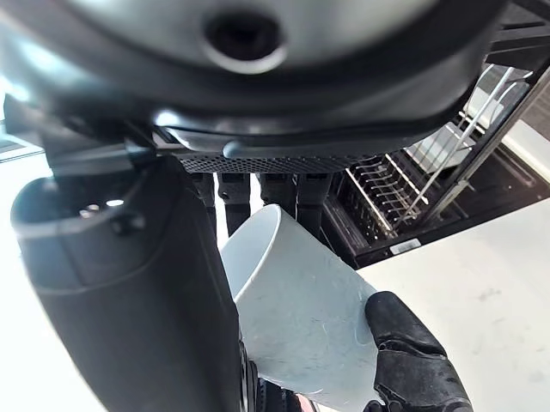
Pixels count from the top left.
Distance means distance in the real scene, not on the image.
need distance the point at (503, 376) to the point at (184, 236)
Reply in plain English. Measured point to point, the point at (503, 376) and the point at (184, 236) are 46.3 cm apart.
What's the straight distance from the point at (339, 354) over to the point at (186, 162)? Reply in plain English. Measured in 3D, the distance from the point at (339, 354) to the point at (186, 162) is 9.8 cm.
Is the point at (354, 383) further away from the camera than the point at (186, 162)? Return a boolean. true
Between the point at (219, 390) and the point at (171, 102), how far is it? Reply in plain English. As the crow flies, the point at (171, 102) to the point at (219, 390) is 6.4 cm.
